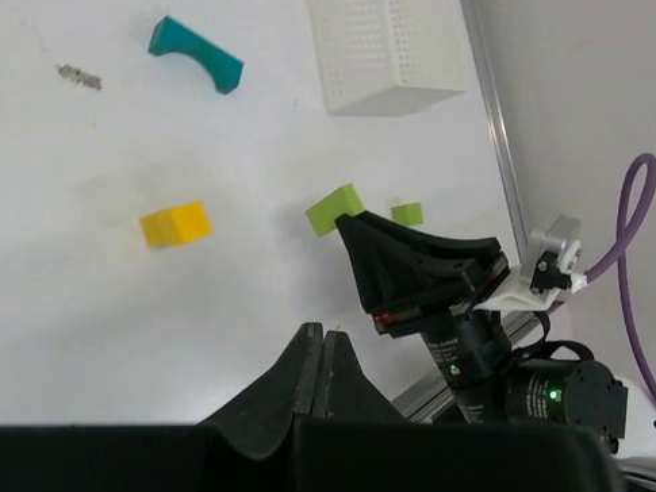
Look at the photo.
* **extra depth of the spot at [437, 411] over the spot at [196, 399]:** 197mm
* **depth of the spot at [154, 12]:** 460mm
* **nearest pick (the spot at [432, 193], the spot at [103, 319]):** the spot at [103, 319]
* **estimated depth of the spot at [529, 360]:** 377mm
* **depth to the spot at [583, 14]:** 732mm
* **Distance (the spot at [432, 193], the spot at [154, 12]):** 377mm
